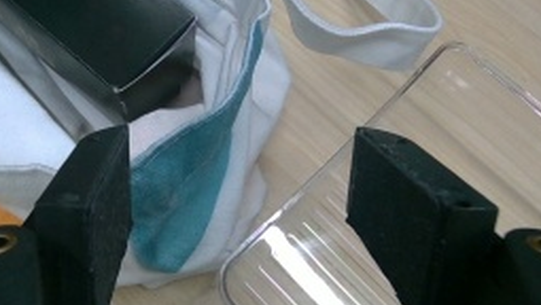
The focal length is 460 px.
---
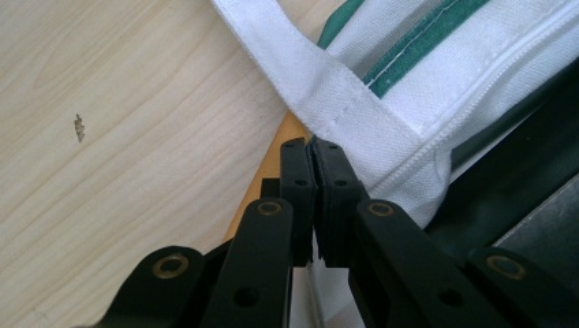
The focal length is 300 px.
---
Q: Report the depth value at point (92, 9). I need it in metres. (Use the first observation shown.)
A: About 0.188 meters
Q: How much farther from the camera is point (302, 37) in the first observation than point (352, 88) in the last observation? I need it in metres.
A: 0.088 meters
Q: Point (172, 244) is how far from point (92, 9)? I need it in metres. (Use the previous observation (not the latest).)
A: About 0.108 meters
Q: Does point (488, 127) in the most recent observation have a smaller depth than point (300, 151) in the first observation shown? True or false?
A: True
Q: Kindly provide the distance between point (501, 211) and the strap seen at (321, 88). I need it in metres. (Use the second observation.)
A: About 0.085 meters
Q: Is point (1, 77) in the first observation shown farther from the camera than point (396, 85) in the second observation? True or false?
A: True
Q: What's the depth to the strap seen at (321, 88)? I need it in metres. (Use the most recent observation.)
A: About 0.113 meters
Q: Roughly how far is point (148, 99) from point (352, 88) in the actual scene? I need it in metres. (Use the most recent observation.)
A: About 0.114 meters
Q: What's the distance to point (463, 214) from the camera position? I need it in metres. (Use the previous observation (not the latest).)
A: About 0.073 meters
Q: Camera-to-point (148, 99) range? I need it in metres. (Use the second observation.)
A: About 0.161 meters
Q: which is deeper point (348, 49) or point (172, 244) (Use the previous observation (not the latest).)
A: Point (348, 49)
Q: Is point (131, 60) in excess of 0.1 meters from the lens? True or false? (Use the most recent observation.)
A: True
